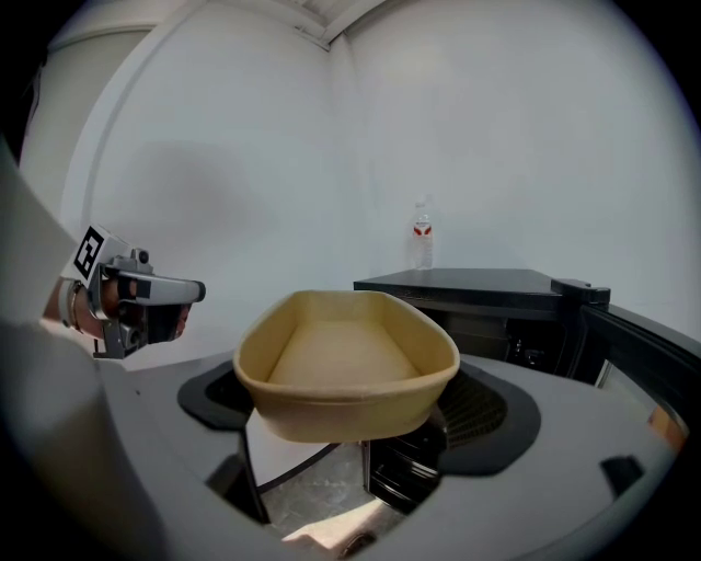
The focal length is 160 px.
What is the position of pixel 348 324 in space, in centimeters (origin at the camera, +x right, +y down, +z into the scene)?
(-0.3, 5.5, 18.4)

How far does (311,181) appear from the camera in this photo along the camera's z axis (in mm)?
619

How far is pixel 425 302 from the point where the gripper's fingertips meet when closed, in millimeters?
182

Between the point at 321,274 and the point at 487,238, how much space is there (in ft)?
1.999

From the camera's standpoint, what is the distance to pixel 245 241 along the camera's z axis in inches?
18.34

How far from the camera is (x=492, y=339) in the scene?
37.8 cm

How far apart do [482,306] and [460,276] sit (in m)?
0.145

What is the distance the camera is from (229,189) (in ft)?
1.351

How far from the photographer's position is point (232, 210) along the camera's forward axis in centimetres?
42.9

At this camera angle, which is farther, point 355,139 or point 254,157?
point 355,139

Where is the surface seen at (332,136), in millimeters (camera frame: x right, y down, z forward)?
(-93, -700, 675)

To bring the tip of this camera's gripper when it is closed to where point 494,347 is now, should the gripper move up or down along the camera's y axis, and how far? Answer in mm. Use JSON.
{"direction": "down", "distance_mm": 150}

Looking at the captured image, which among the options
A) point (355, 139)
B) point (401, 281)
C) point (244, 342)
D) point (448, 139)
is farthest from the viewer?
point (355, 139)

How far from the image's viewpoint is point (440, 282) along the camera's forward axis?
268mm

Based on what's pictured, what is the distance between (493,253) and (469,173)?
0.264 meters

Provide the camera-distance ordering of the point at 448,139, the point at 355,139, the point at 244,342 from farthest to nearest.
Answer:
1. the point at 355,139
2. the point at 448,139
3. the point at 244,342

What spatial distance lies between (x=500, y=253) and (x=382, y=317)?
47.5 centimetres

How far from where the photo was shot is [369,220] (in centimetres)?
70.3

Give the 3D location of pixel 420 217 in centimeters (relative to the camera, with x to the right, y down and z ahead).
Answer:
(21.9, -18.9, 48.7)

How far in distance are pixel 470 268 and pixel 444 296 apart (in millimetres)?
317

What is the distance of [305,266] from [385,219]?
14.78 inches

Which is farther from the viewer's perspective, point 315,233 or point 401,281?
point 315,233

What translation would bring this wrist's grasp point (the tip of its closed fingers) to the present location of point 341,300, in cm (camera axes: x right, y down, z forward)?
(-0.5, -2.5, 8.4)

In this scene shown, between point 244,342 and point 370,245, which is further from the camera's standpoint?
point 370,245

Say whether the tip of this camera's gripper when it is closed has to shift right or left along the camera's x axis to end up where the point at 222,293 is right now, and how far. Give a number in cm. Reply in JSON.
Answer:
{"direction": "left", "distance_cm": 37.6}

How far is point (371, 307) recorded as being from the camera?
0.624ft

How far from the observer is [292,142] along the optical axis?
21.35 inches
